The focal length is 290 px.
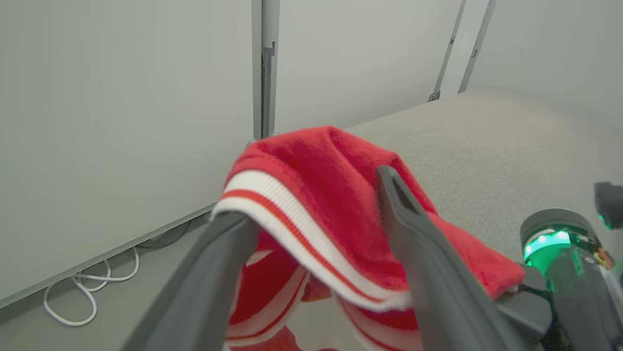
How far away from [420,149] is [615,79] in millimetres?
962

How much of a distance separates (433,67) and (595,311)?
1.438 meters

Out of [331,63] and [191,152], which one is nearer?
[191,152]

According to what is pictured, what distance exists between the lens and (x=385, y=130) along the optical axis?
0.657 m

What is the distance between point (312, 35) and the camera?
77.2 cm

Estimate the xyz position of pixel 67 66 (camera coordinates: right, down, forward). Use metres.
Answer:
(-0.400, -0.178, 0.470)

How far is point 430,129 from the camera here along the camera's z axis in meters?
0.663

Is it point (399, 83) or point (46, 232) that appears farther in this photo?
point (399, 83)

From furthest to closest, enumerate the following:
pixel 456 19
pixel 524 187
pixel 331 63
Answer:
pixel 456 19 > pixel 331 63 > pixel 524 187

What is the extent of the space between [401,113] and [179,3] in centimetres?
59.3

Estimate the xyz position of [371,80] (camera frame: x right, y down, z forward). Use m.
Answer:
(0.227, -0.359, 1.052)

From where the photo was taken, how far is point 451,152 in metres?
0.570

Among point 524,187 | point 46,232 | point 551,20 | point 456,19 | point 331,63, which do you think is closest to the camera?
point 524,187

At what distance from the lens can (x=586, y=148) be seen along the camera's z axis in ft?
2.216

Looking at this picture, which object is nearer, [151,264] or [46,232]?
[46,232]

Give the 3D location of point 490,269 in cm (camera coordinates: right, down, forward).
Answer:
(7.3, 3.8, 11.4)

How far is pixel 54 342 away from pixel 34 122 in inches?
17.02

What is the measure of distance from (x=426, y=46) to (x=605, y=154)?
772mm

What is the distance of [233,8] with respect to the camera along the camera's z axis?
0.604m

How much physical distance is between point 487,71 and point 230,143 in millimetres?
1188

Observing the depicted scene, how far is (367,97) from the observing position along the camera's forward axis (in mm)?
1097

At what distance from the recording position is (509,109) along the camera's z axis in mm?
836

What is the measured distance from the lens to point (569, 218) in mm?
161
